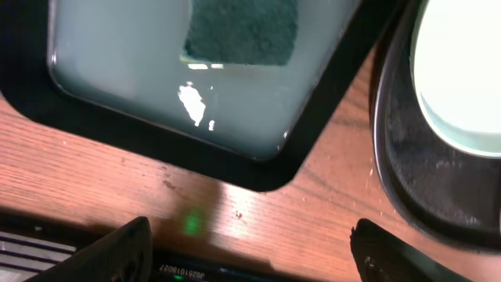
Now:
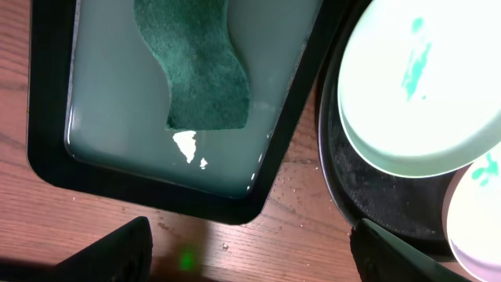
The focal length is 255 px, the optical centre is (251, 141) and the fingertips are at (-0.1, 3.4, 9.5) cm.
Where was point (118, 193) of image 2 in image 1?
[116, 140]
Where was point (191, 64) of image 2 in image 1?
out of view
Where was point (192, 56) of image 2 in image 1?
out of view
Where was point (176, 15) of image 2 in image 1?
out of view
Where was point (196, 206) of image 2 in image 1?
[212, 165]
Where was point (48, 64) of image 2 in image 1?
out of view
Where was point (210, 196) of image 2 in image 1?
[229, 154]
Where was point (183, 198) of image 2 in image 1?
[196, 154]
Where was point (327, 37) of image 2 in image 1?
out of view
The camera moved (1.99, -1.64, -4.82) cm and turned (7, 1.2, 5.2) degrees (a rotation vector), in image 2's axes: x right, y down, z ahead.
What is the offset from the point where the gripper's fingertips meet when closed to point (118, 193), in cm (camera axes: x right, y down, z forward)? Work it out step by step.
In image 1: (116, 140)
Lens distortion: small
Without the rotation = (116, 140) rotated by (-7, -1.2, -5.2) degrees = (110, 184)
Parallax in y = 184 - 193 = -9 px, too small to triangulate
Depth ≈ 21.3 cm
Right of the camera = (x - centre x) · depth / focal length = (118 - 251) · 21.3 / 255 = -11.1 cm
Down from the camera = (y - centre y) · depth / focal length = (193 - 141) · 21.3 / 255 = 4.3 cm
From the fingertips = (right, down, depth) - fingertips = (-11.1, 4.3, 21.3) - (-0.1, 3.4, 9.5) = (-11.0, 0.9, 11.8) cm
Would closing now pinch that exact spot? no
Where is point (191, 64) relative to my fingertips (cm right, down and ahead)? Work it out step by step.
In image 1: out of view, so can't triangulate
Depth ≈ 18.2 cm
Right of the camera = (x - centre x) · depth / focal length = (191 - 251) · 18.2 / 255 = -4.3 cm
Down from the camera = (y - centre y) · depth / focal length = (64 - 141) · 18.2 / 255 = -5.5 cm
From the fingertips = (right, down, depth) - fingertips = (-4.3, -5.5, 18.2) - (-0.1, 3.4, 9.5) = (-4.2, -8.9, 8.7) cm
Would closing now pinch that exact spot? no
